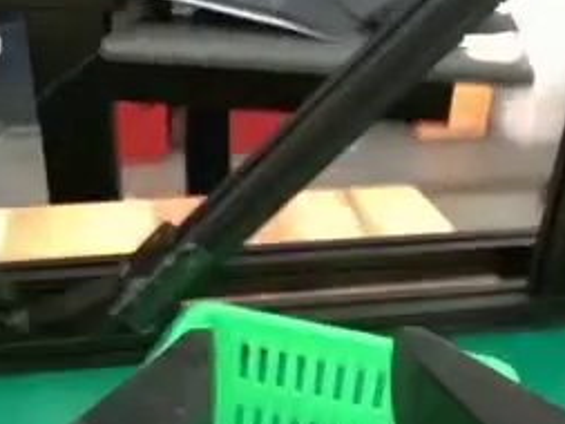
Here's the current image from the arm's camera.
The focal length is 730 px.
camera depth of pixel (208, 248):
0.298 m
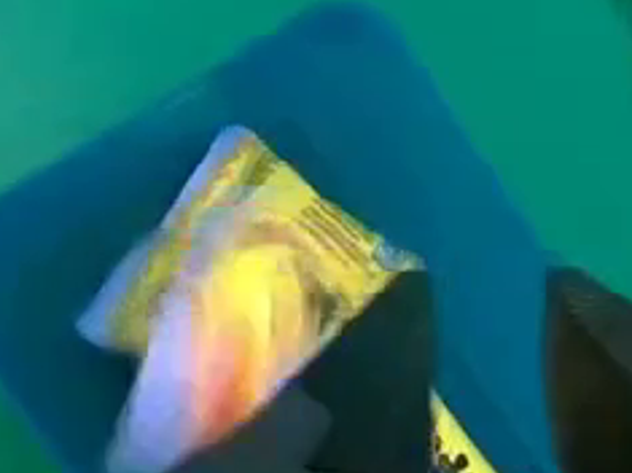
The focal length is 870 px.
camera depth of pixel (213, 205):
0.245 m
